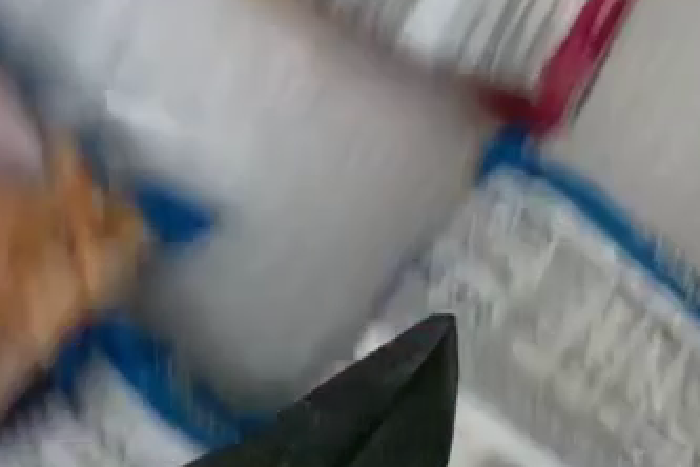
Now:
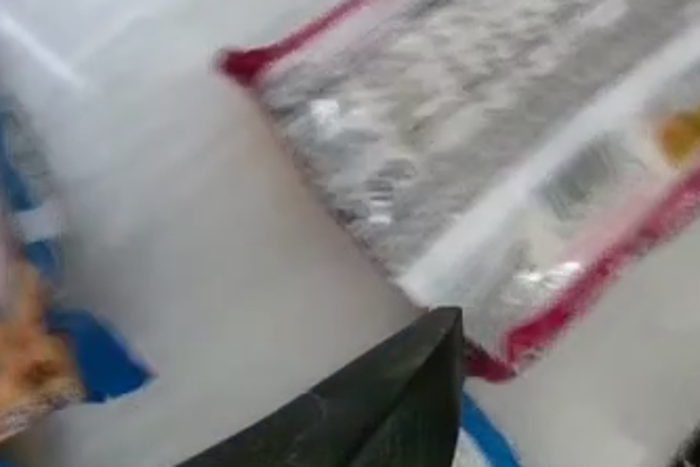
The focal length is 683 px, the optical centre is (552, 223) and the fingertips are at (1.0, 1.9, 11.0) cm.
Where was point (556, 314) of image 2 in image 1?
[590, 39]
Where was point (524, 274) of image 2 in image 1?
[535, 8]
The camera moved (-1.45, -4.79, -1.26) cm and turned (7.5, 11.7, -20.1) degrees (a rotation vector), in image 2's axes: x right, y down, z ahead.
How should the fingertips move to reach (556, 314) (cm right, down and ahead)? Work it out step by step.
Match in image 1: (590, 39)
Lens distortion: small
With the camera's turn undone = (590, 39) rotated by (-7.5, -11.7, 20.1) degrees = (498, 130)
Shift in y = 130 - 314 = -184 px
Pixels from centre = 130 - 223 = -93 px
Depth = (focal length × move down - pixels from centre × move ahead) / shift = (683 × (-4.79) - (-93) × (-1.26)) / (-184) = (-3271.57 - 117.18) / (-184) = -3388.75 / (-184) = 18.4 cm
Right of the camera = (x - centre x) × depth / focal length = (556 - 552) × 18.4 / 683 = 0.1 cm
Down from the camera = (y - centre y) × depth / focal length = (314 - 223) × 18.4 / 683 = 2.5 cm
Offset = (right, down, depth) - fingertips = (0.1, 2.5, 18.4) - (1.0, 1.9, 11.0) = (-0.9, 0.6, 7.4) cm
Between the fingers? no
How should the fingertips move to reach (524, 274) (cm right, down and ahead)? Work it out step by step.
Match in image 1: (535, 8)
Lens distortion: small
With the camera's turn undone = (535, 8) rotated by (-7.5, -11.7, 20.1) degrees = (458, 82)
Shift in y = 82 - 274 = -192 px
Pixels from centre = 82 - 223 = -141 px
Depth = (focal length × move down - pixels from centre × move ahead) / shift = (683 × (-4.79) - (-141) × (-1.26)) / (-192) = (-3271.57 - 177.66) / (-192) = -3449.23 / (-192) = 18.0 cm
Right of the camera = (x - centre x) × depth / focal length = (524 - 552) × 18.0 / 683 = -0.7 cm
Down from the camera = (y - centre y) × depth / focal length = (274 - 223) × 18.0 / 683 = 1.3 cm
Offset = (right, down, depth) - fingertips = (-0.7, 1.3, 18.0) - (1.0, 1.9, 11.0) = (-1.7, -0.6, 7.0) cm
Between the fingers? no
